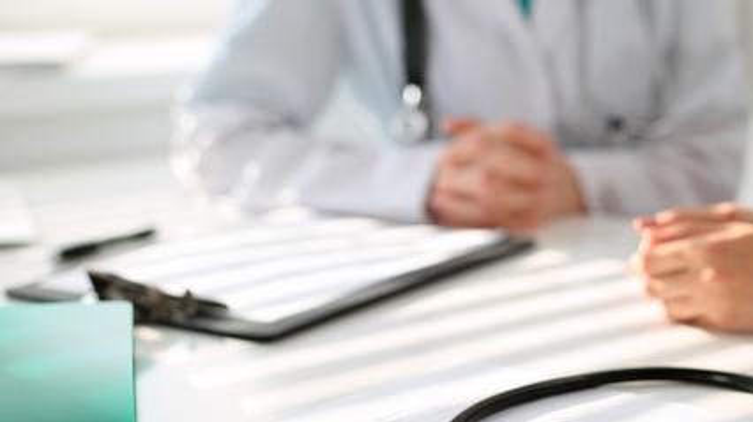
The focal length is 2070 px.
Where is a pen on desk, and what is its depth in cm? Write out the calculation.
Pixel: (101, 244)
Edge pixels: (57, 256), (154, 230)
Apparent size = √((154 - 57)² + (256 - 230)²) = 100 px
Physical size ≈ 7.8 cm
Depth = focal length × physical size / apparent size = 2070 × 7.8 / 100 = 161.5 cm
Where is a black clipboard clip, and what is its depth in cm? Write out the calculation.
Pixel: (154, 301)
Edge pixels: (91, 281), (220, 316)
Apparent size = √((220 - 91)² + (316 - 281)²) = 134 px
Physical size ≈ 9.1 cm
Depth = focal length × physical size / apparent size = 2070 × 9.1 / 134 = 140.6 cm
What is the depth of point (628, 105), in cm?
193.3
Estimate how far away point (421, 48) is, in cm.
188.5
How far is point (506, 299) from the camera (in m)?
1.449
